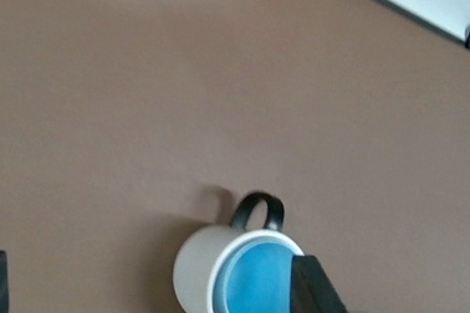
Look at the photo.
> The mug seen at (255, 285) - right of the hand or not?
Yes
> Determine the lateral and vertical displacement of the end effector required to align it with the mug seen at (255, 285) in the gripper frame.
7.3 centimetres to the right, 12.0 centimetres down
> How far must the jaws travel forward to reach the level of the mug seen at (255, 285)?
Approximately 23.3 centimetres
